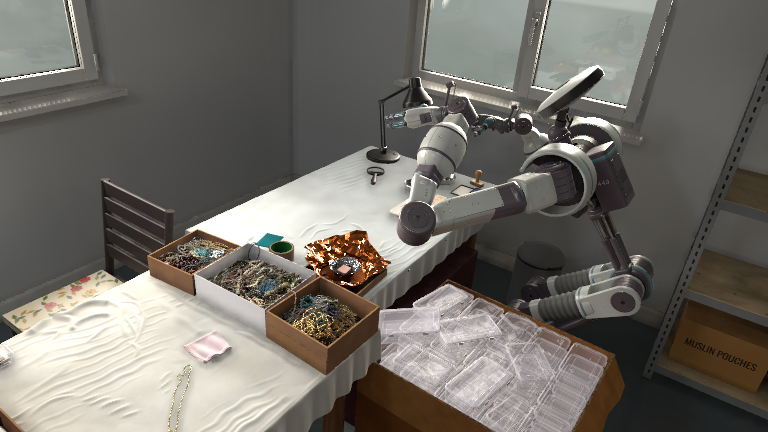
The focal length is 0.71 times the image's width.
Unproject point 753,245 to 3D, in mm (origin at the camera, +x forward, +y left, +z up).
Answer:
(2525, -1701, -136)

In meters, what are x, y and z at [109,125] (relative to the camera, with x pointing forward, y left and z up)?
(2.747, 1.375, 0.453)

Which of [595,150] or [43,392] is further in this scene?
[595,150]

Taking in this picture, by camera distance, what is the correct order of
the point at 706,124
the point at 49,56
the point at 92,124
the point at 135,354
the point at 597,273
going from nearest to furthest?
1. the point at 135,354
2. the point at 597,273
3. the point at 706,124
4. the point at 92,124
5. the point at 49,56

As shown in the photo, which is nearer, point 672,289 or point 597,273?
point 597,273

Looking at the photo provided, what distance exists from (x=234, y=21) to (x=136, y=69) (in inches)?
26.95

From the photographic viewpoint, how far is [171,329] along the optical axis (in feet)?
5.01

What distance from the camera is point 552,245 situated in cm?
285.6

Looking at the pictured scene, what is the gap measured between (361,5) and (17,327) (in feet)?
7.85

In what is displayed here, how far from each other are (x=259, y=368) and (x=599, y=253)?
2.15 metres

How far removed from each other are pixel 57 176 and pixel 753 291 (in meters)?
3.19

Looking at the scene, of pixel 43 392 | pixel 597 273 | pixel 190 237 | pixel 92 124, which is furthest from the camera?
pixel 92 124

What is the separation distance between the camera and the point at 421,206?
1.66 m

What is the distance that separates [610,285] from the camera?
6.453 ft

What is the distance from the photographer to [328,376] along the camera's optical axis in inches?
55.87

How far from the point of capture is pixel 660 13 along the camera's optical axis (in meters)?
2.46

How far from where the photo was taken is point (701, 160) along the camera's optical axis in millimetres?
2519

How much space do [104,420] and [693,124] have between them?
2.54 metres

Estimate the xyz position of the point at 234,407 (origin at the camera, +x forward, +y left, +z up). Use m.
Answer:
(1.303, 0.355, -0.455)

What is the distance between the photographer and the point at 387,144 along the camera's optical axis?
3.50m

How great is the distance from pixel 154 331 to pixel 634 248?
2349 millimetres

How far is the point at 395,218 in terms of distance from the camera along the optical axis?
218.8 centimetres

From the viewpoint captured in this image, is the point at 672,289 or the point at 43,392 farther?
the point at 672,289
